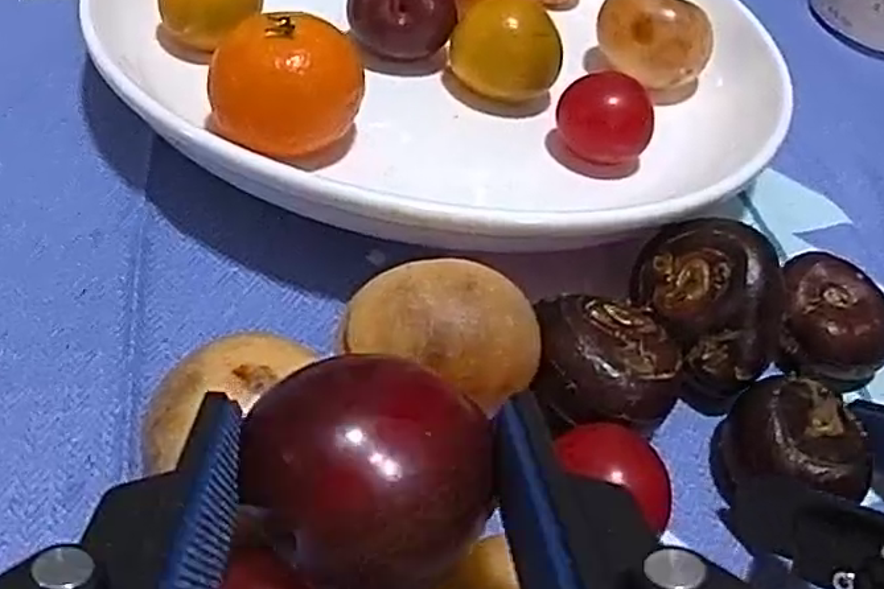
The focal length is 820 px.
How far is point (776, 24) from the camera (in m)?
0.384
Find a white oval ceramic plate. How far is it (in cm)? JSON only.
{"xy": [432, 172], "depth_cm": 24.8}
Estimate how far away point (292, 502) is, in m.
0.109
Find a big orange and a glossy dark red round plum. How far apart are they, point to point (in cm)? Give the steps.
Big orange: at (286, 75), depth ≈ 22.1 cm
Glossy dark red round plum: at (366, 464), depth ≈ 10.9 cm
Offset in the image plane ≈ 7.6 cm
Depth offset = 22.1 − 10.9 = 11.2 cm
Straight-line distance = √(offset in the image plane² + depth offset²) = √(7.6² + 11.2²) = 13.5 cm
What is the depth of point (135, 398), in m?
0.186
